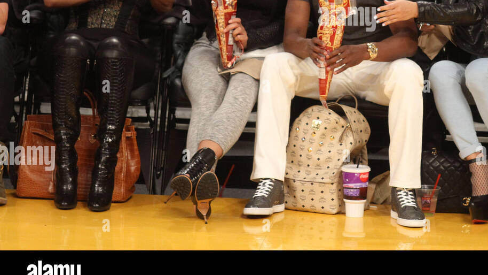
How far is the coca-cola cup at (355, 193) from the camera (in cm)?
695.7
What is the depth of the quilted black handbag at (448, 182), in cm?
720.7
